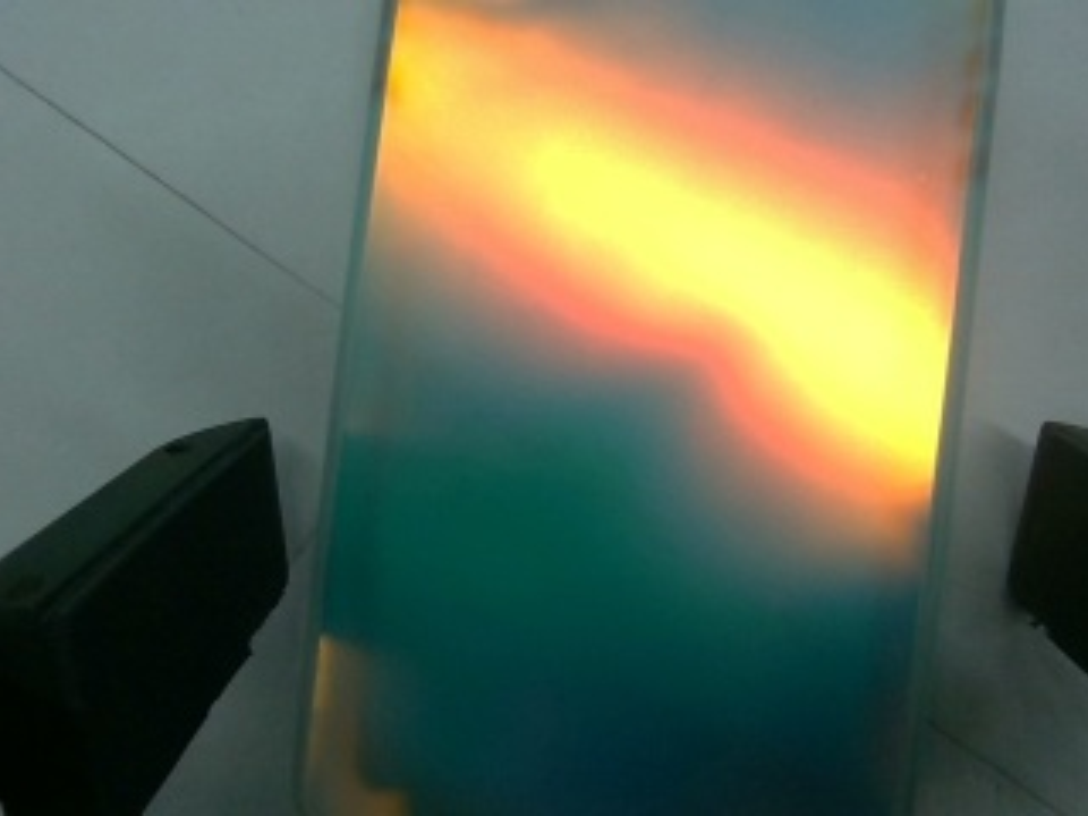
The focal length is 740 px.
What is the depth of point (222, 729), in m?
0.092
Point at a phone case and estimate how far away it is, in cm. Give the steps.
Pixel: (647, 409)
Endpoints: (336, 376), (939, 435)
Size in the image = sqrt((939 - 336)^2 + (435 - 376)^2) = 606 px
True size ≈ 7.8 cm
Depth = focal length * true size / size in the image = 740 * 7.8 / 606 = 9.5 cm
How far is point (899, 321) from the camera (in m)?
0.090
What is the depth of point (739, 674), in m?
0.086
